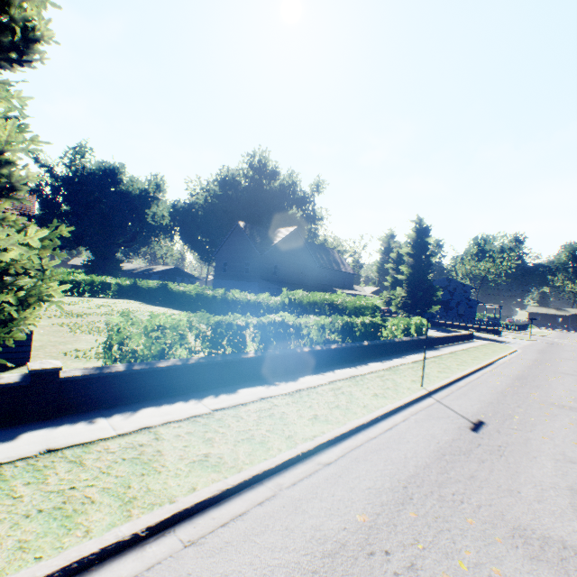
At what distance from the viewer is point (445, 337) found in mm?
20891

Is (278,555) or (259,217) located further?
(259,217)

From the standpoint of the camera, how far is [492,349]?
68.7 feet

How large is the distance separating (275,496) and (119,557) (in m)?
1.81

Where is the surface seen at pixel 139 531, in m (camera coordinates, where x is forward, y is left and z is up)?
(2.99, 1.55, -2.52)

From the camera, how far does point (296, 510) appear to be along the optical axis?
362 cm

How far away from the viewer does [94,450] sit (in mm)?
4246

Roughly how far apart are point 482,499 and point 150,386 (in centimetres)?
632

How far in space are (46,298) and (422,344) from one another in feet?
59.0

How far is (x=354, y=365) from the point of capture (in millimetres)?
11406

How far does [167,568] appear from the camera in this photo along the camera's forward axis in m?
2.73

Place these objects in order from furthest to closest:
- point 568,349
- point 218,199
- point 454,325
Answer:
point 218,199 → point 454,325 → point 568,349

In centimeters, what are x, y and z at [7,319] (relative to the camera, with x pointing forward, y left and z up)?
(569, 554, -61)

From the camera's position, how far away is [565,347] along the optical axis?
29.1 meters

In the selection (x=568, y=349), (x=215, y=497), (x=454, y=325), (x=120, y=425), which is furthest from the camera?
(x=454, y=325)

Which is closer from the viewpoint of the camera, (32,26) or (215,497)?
(215,497)

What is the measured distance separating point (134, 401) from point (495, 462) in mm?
7092

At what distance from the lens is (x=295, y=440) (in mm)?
5121

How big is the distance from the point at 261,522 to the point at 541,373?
1674 centimetres

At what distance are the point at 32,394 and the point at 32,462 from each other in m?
1.55

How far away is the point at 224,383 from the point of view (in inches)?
304

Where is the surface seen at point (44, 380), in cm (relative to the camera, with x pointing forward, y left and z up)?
(504, 426, -161)

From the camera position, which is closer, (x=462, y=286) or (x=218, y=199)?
(x=218, y=199)
